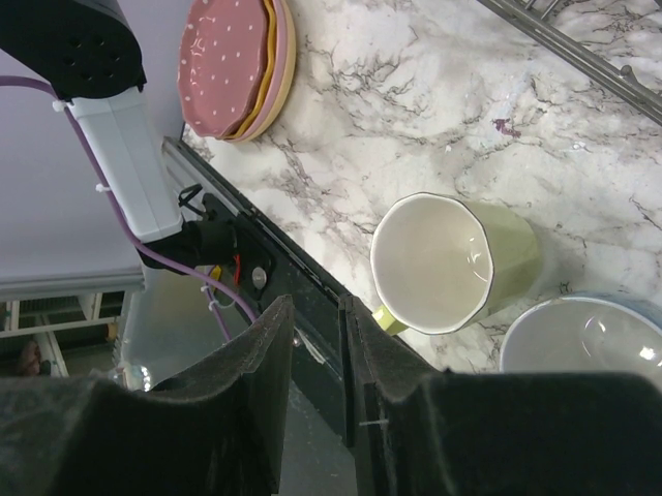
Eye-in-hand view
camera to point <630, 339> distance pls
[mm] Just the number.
263
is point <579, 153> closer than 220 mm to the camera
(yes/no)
No
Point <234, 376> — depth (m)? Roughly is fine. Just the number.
0.08
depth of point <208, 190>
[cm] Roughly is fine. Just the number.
64
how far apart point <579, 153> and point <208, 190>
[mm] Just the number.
517
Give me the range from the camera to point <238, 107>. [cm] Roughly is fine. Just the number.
49
